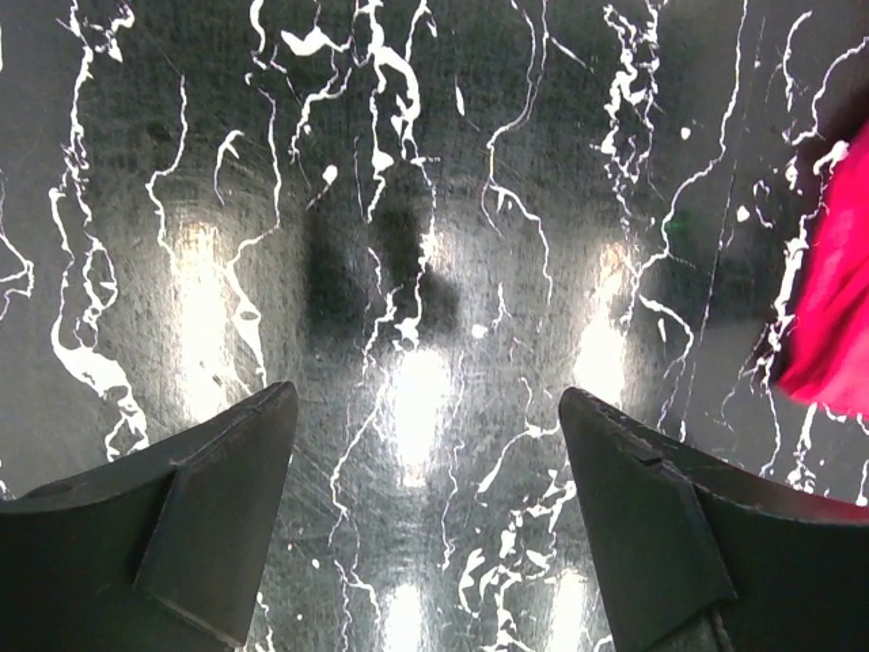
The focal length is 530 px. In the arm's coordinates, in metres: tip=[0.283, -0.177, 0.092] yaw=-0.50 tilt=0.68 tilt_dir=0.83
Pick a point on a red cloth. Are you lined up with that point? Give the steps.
Red cloth: at (828, 366)
Where the gripper would land if lowered vertically: (394, 335)
Gap right in the picture: about 0.213 m
Gap up in the picture: about -0.018 m
Picture right, in the arm's axes = (cos(yaw), sin(yaw)) = (cos(-0.50), sin(-0.50)) = (0.878, -0.479)
Picture up, in the arm's axes = (-sin(yaw), cos(yaw)) = (0.479, 0.878)
Move = gap right * picture right + gap up * picture up = 0.213 * (0.878, -0.479) + (-0.018) * (0.479, 0.878) = (0.178, -0.118) m
New position = tip + move = (0.283, -0.177) + (0.178, -0.118) = (0.461, -0.295) m
Distance to move = sqrt(0.178^2 + (-0.118)^2) = 0.214 m
Lined up (within 0.02 m)? 0.214 >= 0.02, so no
